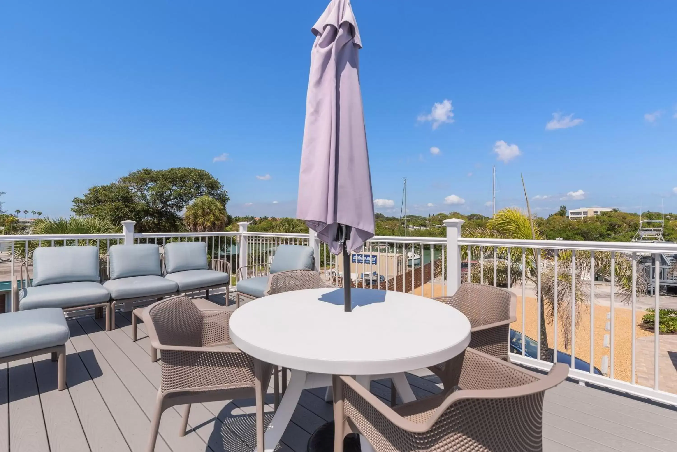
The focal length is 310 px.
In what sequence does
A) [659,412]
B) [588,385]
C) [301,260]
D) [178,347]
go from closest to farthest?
[178,347] < [659,412] < [588,385] < [301,260]

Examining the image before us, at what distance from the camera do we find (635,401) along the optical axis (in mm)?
2244

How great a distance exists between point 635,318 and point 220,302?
16.3 ft

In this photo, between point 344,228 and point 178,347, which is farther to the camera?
point 344,228

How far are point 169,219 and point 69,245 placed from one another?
24.5 metres

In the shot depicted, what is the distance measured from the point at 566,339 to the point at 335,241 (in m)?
10.9

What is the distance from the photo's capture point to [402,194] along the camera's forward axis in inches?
935

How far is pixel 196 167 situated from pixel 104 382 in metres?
34.0

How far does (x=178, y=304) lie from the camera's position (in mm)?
1901

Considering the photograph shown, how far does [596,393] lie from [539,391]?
7.10ft

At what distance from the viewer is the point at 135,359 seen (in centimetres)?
290

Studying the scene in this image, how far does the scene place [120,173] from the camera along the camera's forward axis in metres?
30.2

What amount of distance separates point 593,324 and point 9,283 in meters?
14.0

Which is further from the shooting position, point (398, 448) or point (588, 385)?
point (588, 385)

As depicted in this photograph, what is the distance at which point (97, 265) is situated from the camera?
4.02m

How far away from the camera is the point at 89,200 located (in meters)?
27.4

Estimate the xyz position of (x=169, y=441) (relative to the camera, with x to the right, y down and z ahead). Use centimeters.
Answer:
(-97, 124, 179)

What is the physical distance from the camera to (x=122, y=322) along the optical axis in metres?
3.95

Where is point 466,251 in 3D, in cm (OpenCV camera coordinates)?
(261, 51, 637)

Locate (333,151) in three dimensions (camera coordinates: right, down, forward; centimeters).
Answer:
(-3, -39, 162)

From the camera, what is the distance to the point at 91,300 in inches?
135

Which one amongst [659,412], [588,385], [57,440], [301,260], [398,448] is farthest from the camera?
[301,260]

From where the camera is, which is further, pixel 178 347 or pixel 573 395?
pixel 573 395
